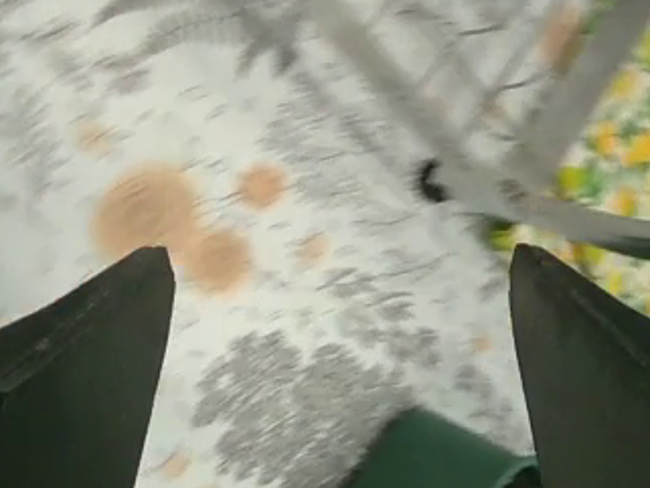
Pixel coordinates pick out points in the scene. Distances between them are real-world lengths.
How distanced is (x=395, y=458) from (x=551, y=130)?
0.193m

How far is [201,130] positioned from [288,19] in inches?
2.49

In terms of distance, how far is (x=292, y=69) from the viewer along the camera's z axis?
35.4 centimetres

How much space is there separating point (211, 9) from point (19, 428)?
26.8cm

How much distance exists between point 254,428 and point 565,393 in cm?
30.6

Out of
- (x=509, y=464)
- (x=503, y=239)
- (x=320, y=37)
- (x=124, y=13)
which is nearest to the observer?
(x=124, y=13)

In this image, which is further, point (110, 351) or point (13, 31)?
point (13, 31)

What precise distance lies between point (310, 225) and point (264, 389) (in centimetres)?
8.4

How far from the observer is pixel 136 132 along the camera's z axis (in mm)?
322

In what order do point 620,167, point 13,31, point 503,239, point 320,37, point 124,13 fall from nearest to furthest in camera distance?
point 13,31 < point 124,13 < point 320,37 < point 503,239 < point 620,167

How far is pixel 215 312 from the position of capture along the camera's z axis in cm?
36.9

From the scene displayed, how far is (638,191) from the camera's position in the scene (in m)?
0.497

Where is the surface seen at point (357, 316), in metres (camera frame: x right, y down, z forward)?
(0.017, 0.037, 0.419)

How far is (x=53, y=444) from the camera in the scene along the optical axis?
3.63 inches

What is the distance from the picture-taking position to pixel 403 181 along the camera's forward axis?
411 millimetres

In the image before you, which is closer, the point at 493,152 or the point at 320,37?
the point at 320,37

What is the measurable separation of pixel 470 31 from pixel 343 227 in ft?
0.405

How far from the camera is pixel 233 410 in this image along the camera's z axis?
391 mm

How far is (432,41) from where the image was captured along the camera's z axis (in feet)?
1.297

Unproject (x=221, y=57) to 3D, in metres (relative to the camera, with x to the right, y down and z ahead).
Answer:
(-0.044, -0.079, 0.333)

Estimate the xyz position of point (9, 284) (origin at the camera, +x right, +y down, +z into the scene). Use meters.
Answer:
(-0.122, 0.015, 0.312)

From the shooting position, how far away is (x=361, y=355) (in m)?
0.429

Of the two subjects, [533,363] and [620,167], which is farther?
[620,167]
